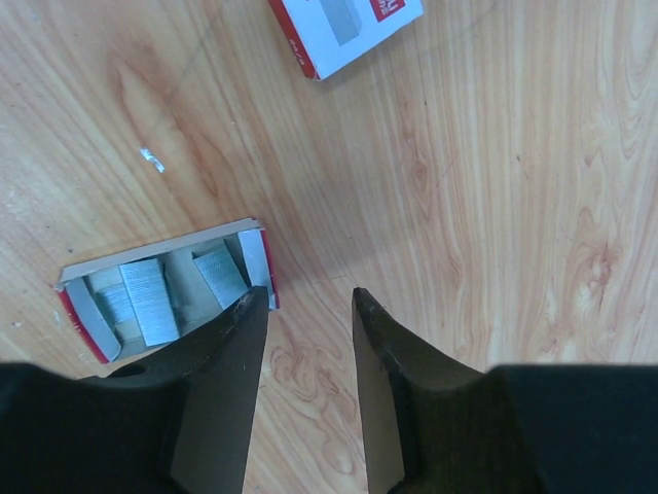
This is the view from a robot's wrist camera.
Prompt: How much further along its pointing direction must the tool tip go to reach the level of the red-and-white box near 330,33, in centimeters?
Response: 3.8 cm

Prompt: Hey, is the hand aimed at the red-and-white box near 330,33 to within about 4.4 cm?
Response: nope

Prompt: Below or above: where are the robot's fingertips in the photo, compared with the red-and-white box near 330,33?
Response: below

